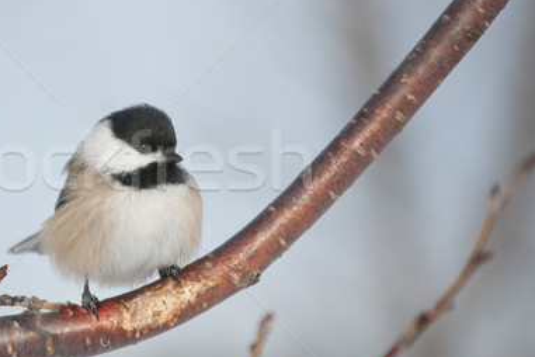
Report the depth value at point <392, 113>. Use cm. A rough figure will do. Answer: 32 centimetres
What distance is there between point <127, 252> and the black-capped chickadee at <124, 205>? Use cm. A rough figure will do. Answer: 2 centimetres
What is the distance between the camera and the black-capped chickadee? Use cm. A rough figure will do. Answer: 41 centimetres
